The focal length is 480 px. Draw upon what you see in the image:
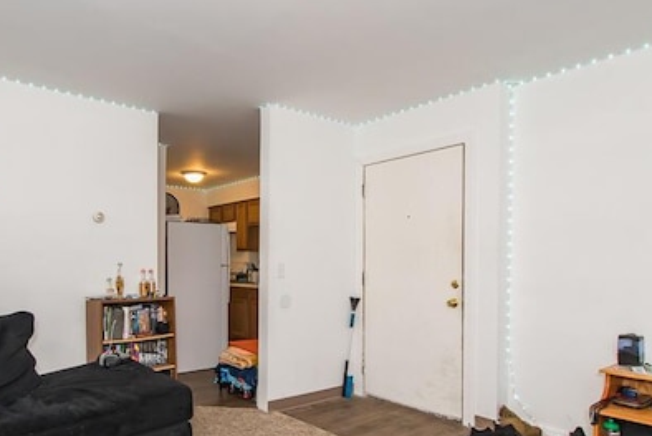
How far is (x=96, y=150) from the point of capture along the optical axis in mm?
3742

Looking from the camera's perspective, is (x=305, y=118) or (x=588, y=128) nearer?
(x=588, y=128)

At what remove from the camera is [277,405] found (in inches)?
154

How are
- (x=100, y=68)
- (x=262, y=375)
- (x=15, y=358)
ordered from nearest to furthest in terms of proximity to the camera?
(x=15, y=358) < (x=100, y=68) < (x=262, y=375)

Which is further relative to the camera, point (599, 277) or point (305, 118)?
point (305, 118)

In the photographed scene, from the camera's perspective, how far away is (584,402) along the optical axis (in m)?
3.42

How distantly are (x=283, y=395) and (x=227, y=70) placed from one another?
262 cm

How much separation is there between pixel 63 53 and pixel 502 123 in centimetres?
308

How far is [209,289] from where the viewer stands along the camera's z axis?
5357 mm

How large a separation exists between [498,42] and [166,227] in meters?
3.58

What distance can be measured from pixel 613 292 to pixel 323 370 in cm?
224

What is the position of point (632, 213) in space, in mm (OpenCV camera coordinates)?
(1853, -5, 3350)

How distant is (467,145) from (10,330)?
3.44m

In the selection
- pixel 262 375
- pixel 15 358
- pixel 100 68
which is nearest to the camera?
pixel 15 358

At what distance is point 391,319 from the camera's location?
436 centimetres

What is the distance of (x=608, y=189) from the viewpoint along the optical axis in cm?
346

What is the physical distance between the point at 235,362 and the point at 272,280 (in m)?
0.91

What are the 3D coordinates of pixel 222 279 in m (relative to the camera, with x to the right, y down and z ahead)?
(-1.24, 0.73, 5.54)

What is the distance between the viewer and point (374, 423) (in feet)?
12.1

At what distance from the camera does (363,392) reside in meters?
4.47

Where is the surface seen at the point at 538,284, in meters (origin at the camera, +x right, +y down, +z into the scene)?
(1.47, 0.49, 3.68)

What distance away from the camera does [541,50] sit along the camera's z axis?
336 cm
